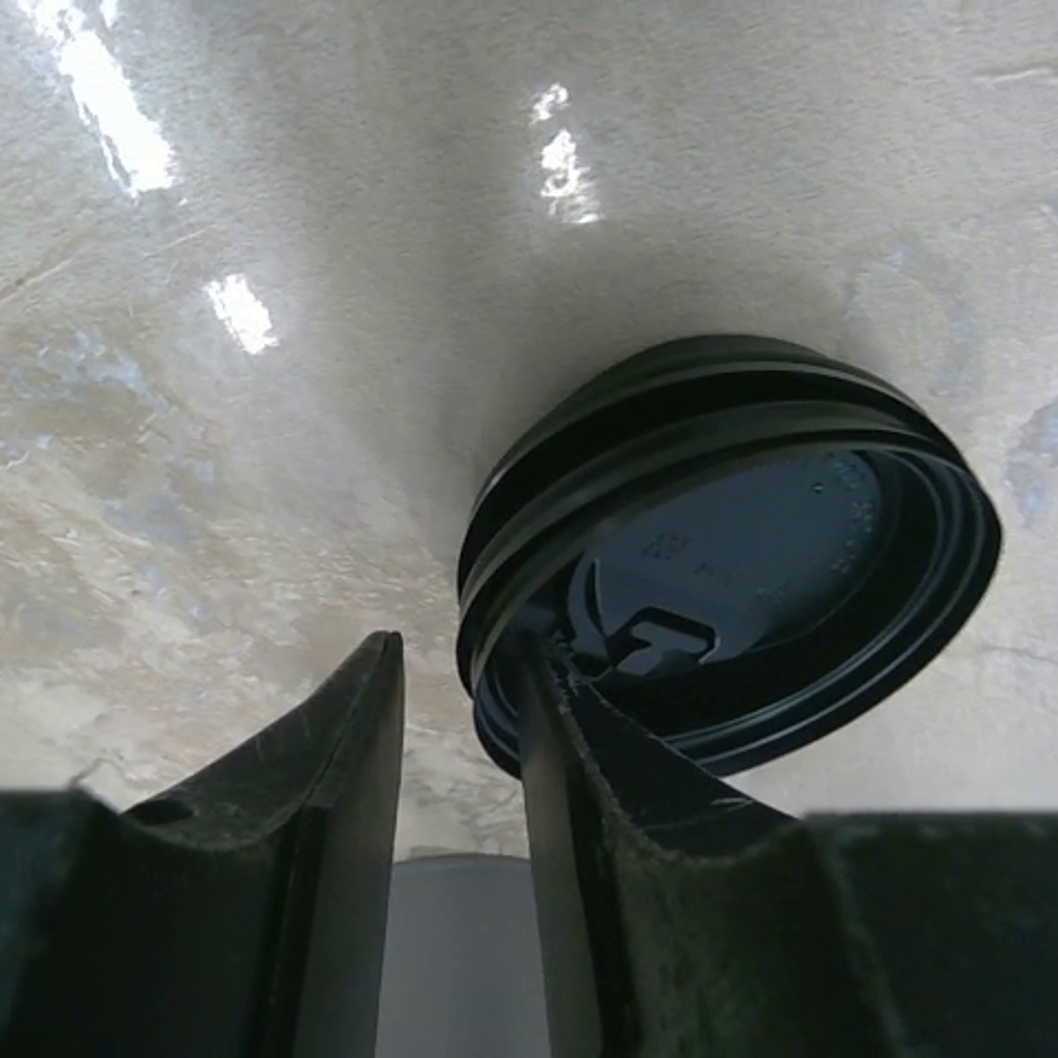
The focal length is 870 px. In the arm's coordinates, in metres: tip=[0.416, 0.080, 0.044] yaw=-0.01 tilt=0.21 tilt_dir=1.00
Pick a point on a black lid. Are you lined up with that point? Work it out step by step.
Black lid: at (750, 538)
Where the gripper would land: (459, 646)
Offset right in the picture ~ 0.053 m
Offset up in the picture ~ 0.012 m
Picture right, in the arm's axes = (cos(yaw), sin(yaw)) = (cos(-0.01), sin(-0.01)) = (1.000, -0.010)
Picture up, in the arm's axes = (-sin(yaw), cos(yaw)) = (0.010, 1.000)
Move = offset right * picture right + offset up * picture up = 0.053 * (1.000, -0.010) + 0.012 * (0.010, 1.000) = (0.053, 0.011) m
New position = tip + move = (0.416, 0.080) + (0.053, 0.011) = (0.469, 0.091) m
Distance to move = sqrt(0.053**2 + 0.011**2) = 0.054 m
Lined up (within 0.02 m)? 0.054 >= 0.02, so no
